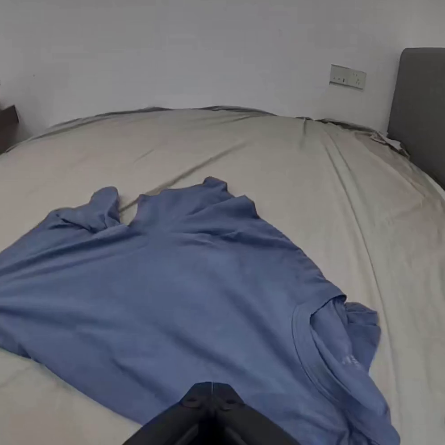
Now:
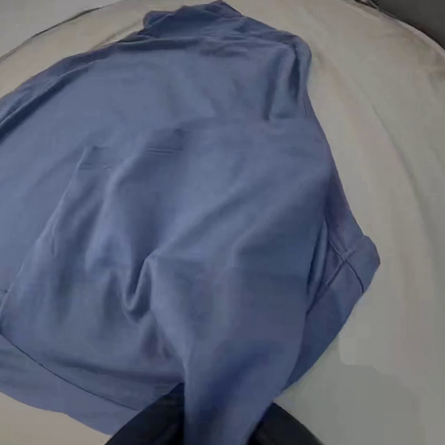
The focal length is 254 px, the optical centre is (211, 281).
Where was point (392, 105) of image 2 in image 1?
[403, 316]
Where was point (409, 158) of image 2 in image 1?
[402, 371]
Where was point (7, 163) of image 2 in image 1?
[96, 296]
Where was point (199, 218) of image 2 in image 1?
hidden
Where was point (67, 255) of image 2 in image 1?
hidden
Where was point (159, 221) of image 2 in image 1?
hidden
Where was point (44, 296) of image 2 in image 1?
out of view
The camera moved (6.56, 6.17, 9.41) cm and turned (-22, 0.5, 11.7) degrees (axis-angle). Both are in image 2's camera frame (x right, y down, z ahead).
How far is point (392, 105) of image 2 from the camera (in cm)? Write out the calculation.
In image 1: (403, 316)
Lens distortion: too large to triangulate
Depth by eye: about 16.5 cm
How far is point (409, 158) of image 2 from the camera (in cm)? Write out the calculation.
In image 1: (402, 371)
Lens distortion: too large to triangulate
Depth by eye: about 14.2 cm
